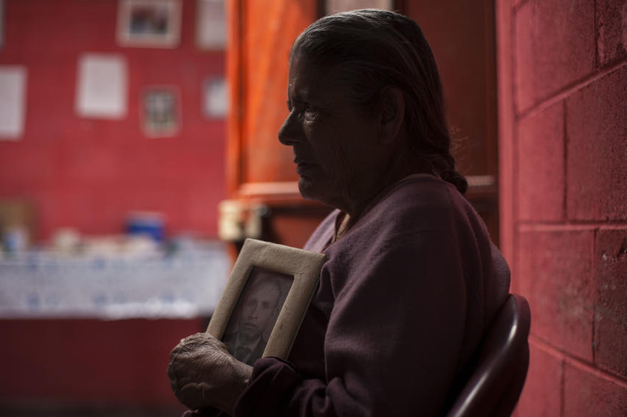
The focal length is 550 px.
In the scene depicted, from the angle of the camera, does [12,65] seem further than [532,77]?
Yes

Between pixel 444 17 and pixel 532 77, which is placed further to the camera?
pixel 444 17

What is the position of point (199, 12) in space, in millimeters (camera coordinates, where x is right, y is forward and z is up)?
(-788, 3817, 1354)

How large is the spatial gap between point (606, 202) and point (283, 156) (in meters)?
1.22

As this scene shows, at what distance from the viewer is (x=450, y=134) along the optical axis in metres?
0.96

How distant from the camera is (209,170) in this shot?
12.6 feet

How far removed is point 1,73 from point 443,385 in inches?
157

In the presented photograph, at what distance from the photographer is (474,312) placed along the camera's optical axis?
2.52 feet

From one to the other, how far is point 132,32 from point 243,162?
2170 millimetres

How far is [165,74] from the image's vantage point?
3837 millimetres

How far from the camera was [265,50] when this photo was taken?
2.08 m

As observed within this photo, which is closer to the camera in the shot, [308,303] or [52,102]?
[308,303]

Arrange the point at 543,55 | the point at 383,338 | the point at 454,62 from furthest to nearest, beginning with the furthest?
the point at 454,62 → the point at 543,55 → the point at 383,338

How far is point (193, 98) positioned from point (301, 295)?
3.28 metres

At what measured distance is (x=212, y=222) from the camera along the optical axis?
12.4ft

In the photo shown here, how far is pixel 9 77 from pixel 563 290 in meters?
3.82

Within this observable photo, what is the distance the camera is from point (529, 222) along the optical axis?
1446mm

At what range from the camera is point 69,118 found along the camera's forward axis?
12.4ft

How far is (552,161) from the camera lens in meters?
1.29

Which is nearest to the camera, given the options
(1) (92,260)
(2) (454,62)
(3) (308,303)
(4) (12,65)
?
(3) (308,303)

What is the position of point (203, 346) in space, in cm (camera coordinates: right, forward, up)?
(-17, 86, -22)

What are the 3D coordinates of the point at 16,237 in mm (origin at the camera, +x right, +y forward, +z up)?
(-1839, 3368, -179)

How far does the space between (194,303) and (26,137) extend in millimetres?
1761
